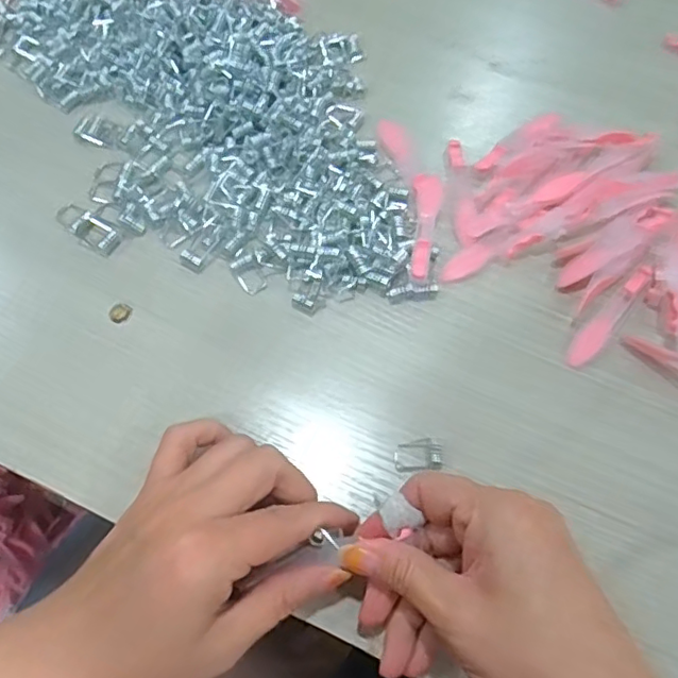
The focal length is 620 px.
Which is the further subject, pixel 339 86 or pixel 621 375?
pixel 339 86

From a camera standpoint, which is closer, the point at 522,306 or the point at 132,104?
the point at 522,306

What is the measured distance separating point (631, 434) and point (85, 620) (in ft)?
0.87

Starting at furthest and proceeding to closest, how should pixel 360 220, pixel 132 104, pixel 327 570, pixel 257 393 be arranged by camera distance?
pixel 132 104 > pixel 360 220 > pixel 257 393 > pixel 327 570

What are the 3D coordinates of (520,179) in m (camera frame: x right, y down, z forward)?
(0.111, -0.098, 0.379)

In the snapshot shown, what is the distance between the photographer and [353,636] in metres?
0.27

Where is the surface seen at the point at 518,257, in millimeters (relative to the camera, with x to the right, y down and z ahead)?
(105, -48, 365)

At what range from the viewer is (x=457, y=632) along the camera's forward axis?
0.738ft

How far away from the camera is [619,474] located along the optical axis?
1.016 ft

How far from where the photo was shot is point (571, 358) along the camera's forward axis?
1.091 feet

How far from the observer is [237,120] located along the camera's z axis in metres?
0.38

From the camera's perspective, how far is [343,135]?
390 millimetres

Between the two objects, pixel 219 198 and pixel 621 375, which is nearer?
pixel 621 375

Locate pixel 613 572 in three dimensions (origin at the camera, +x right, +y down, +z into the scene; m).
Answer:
(0.127, 0.108, 0.288)

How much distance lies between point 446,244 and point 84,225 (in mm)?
211

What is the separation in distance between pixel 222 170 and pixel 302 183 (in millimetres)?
51

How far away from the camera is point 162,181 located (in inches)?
14.75

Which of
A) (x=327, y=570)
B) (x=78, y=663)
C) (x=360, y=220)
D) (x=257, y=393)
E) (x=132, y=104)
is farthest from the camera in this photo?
(x=132, y=104)

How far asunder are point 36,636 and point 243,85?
1.042ft

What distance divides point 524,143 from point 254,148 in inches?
6.61

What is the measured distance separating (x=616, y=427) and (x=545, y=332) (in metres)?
0.06

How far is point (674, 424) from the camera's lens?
32.1 centimetres

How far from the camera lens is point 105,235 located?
35.8 cm
